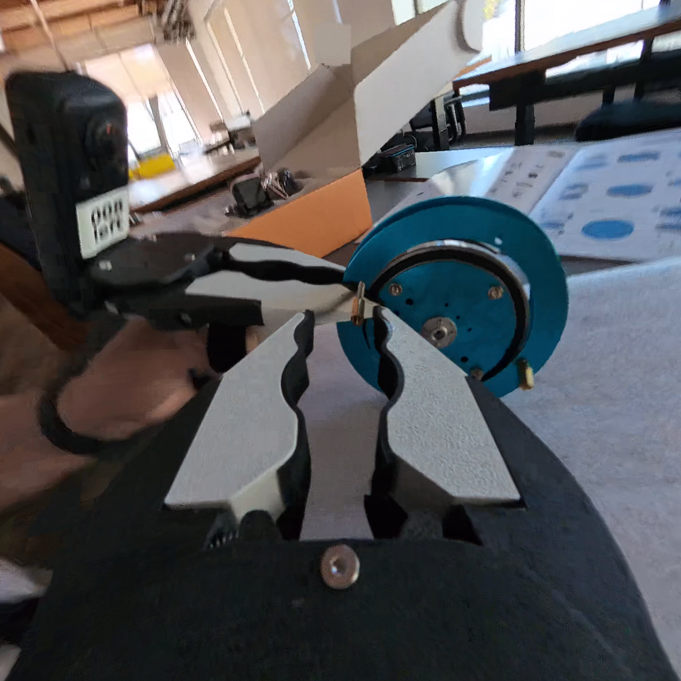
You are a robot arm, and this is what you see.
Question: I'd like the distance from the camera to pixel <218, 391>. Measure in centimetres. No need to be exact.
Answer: 9

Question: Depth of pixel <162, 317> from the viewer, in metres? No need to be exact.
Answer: 0.16

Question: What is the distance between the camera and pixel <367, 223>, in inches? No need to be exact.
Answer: 19

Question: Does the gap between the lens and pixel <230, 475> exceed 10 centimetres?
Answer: nope

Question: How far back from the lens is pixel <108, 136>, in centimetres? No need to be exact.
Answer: 15

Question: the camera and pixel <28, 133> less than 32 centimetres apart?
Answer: yep

